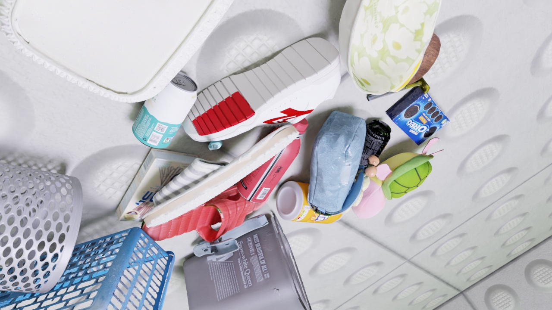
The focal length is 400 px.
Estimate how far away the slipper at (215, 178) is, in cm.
60.0
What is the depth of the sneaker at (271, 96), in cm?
57.6
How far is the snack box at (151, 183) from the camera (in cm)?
64.8
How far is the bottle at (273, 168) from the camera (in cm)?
67.8
